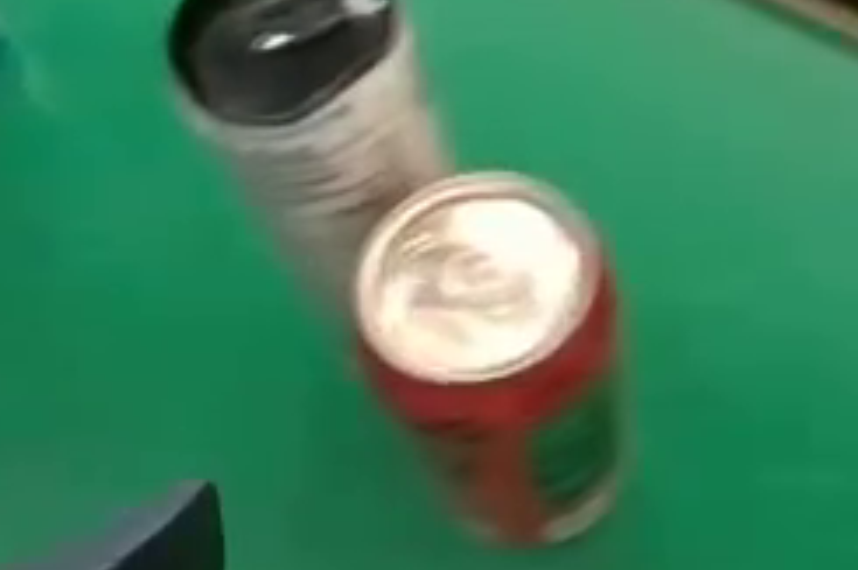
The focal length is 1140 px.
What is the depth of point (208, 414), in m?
0.410
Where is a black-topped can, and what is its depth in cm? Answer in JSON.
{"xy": [292, 54], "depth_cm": 26.2}
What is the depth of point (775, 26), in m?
0.455
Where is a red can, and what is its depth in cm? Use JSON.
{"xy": [485, 281], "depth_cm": 26.5}
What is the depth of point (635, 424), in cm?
39.2
